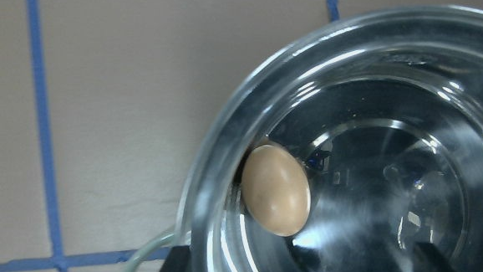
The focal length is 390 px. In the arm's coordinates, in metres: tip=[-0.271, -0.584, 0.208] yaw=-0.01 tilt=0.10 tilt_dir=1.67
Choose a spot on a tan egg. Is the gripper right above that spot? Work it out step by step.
Tan egg: pixel (276, 189)
Spot straight below the gripper: (290, 204)
Gap right in the image ≈ -0.009 m
Gap up in the image ≈ 0.010 m
Image right, in the arm's axes = (cos(yaw), sin(yaw)) = (cos(-0.01), sin(-0.01)) = (1.000, -0.010)
Image up, in the arm's axes = (-sin(yaw), cos(yaw)) = (0.010, 1.000)
Move = gap right × image right + gap up × image up = -0.009 × (1.000, -0.010) + 0.010 × (0.010, 1.000) = (-0.009, 0.010) m
Goal = tip + move = (-0.271, -0.584) + (-0.009, 0.010) = (-0.280, -0.574) m
Distance to move = √((-0.009)² + 0.010²) = 0.013 m
Lined up (within 0.02 m)? 0.013 < 0.02, so yes
